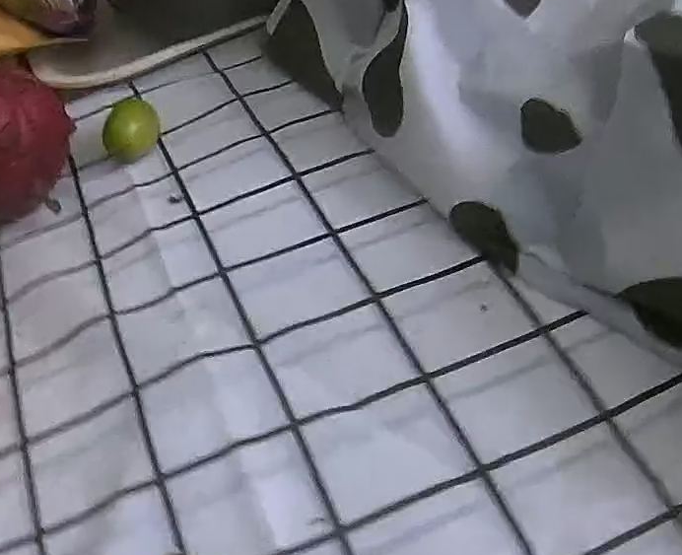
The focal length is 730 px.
The range from the camera to the point at <125, 537> is 211 mm.
The point at <654, 251> lies at a distance from the point at <89, 465> of about 202 mm.
From the viewpoint of this photo, the point at <521, 316> is 255 mm away.
Along the camera's viewing axis, the point at <510, 399> is 231 mm out.
From where the picture was taken, the point at <347, 473> is about 219 mm away.
The distance between the lens and the point at <654, 251> is 227 mm.
The distance from the camera to the point at <162, 422> is 239 mm.
The point at <89, 465> is at a depth of 232 mm.
